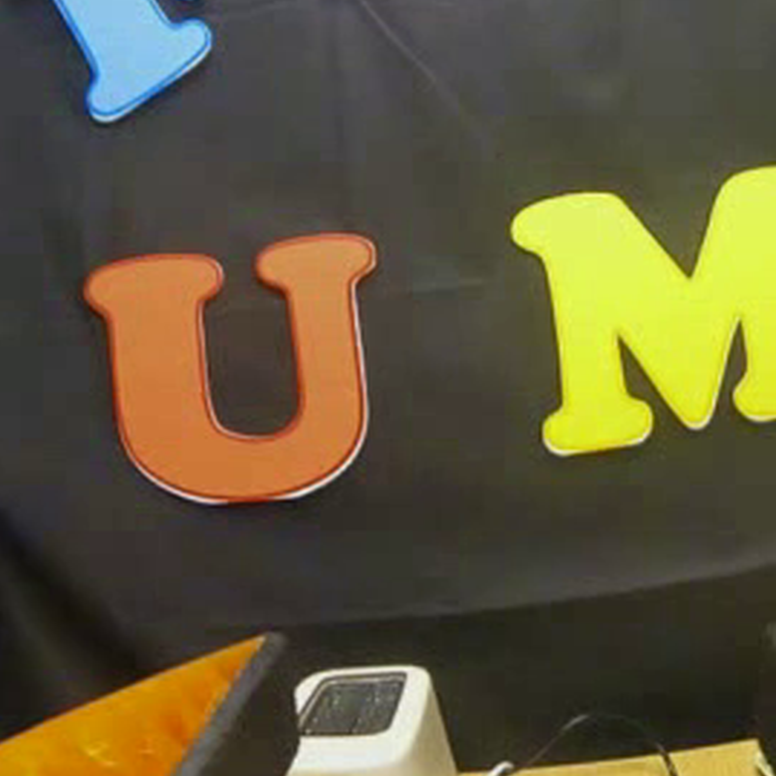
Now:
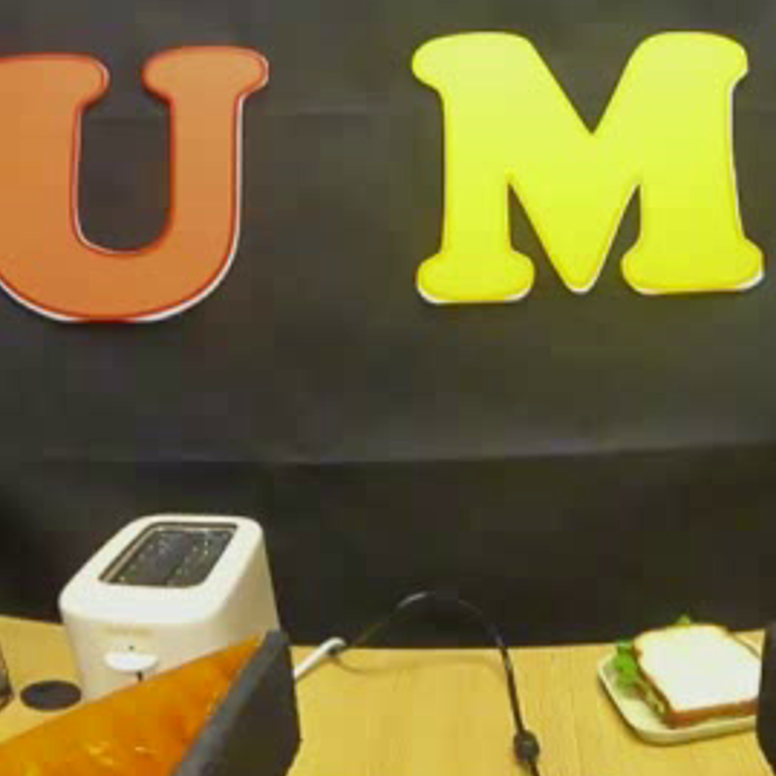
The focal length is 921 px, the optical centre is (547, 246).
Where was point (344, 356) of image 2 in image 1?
[484, 511]
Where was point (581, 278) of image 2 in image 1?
[697, 415]
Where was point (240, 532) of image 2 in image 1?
[410, 679]
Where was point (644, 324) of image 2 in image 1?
[762, 449]
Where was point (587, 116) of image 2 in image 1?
[682, 262]
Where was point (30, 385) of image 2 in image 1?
[185, 563]
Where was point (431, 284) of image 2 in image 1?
[557, 437]
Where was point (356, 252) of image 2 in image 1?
[482, 415]
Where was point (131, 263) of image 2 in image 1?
[269, 446]
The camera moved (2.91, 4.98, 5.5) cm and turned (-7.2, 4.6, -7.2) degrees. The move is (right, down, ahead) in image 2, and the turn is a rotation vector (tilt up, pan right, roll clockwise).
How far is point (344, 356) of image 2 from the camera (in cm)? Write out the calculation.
Same point in image 1: (484, 511)
Lens distortion: too large to triangulate
Depth ~ 80.0 cm
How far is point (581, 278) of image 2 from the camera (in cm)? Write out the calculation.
Same point in image 1: (697, 415)
Lens distortion: too large to triangulate
Depth ~ 83.5 cm
